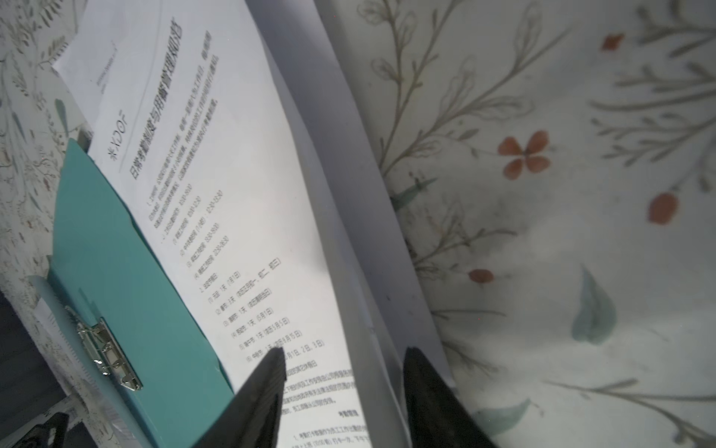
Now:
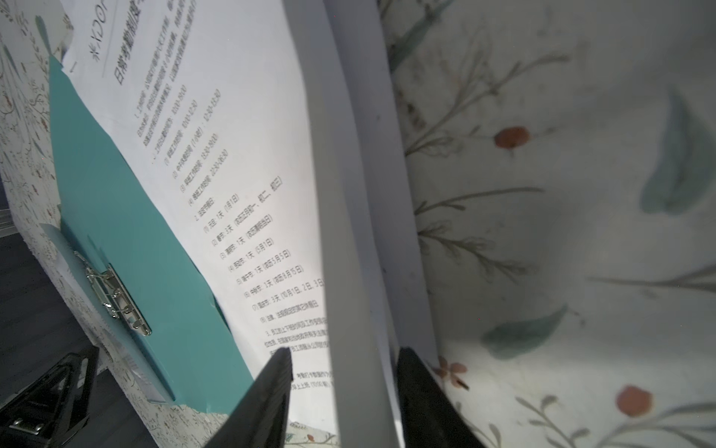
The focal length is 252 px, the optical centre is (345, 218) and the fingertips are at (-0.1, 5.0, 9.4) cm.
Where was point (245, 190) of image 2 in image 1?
[246, 268]
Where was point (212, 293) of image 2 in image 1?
[217, 357]
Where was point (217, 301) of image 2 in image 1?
[221, 365]
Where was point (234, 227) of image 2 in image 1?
[236, 298]
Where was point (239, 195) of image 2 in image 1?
[240, 272]
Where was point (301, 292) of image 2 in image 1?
[301, 354]
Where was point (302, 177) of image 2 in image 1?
[301, 260]
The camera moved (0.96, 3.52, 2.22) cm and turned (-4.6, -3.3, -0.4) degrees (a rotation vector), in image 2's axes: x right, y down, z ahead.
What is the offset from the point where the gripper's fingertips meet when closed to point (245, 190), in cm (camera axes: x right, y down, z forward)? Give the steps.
Match in image 1: (246, 268)
Lens distortion: small, but non-square pixels can throw off triangulation
Estimated depth ≈ 13.0 cm
Right of the camera = (x - centre x) · depth / focal length = (245 - 345) · 13.0 / 252 = -5.2 cm
Down from the camera = (y - centre y) · depth / focal length = (190 - 218) · 13.0 / 252 = -1.4 cm
From the fingertips = (right, down, depth) - fingertips = (-5.2, -1.4, 13.0) - (-0.1, 5.0, 9.4) = (-5.1, -6.4, 3.6) cm
Is that point where the fingertips would close? no
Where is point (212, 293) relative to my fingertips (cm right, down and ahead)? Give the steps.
Match in image 1: (217, 357)
Lens distortion: small, but non-square pixels can throw off triangulation
Estimated depth ≈ 19.1 cm
Right of the camera ≈ -10.0 cm
Down from the camera ≈ 5.3 cm
From the fingertips = (right, down, depth) - fingertips = (-10.0, 5.3, 19.1) - (-0.1, 5.0, 9.4) = (-9.9, 0.3, 9.7) cm
Is that point where the fingertips would close? no
